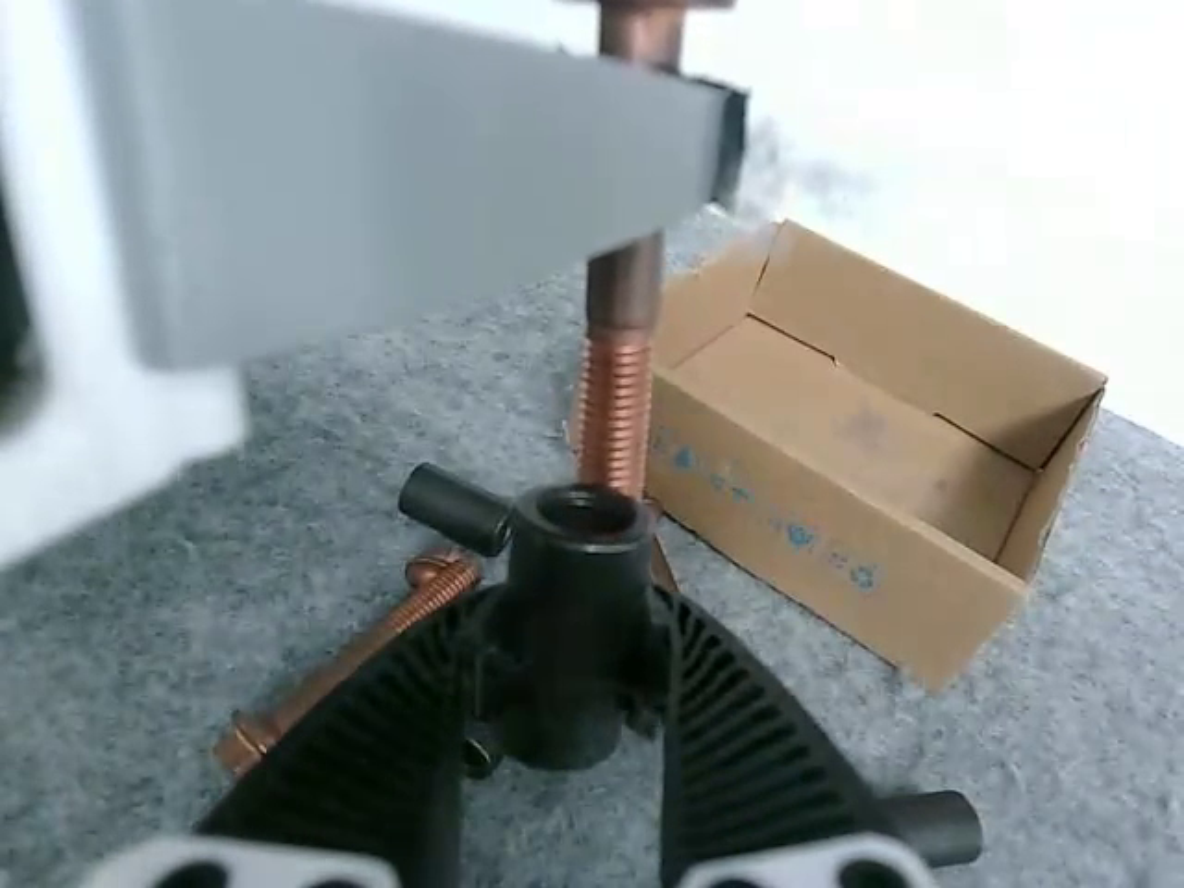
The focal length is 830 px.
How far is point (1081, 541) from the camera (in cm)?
33.3
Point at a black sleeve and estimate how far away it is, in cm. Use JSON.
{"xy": [570, 620], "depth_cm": 10.5}
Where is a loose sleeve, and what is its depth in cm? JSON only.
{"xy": [454, 505], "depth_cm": 25.3}
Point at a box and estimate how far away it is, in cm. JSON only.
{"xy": [870, 465], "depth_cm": 33.4}
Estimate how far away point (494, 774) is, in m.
0.209
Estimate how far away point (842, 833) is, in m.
0.077
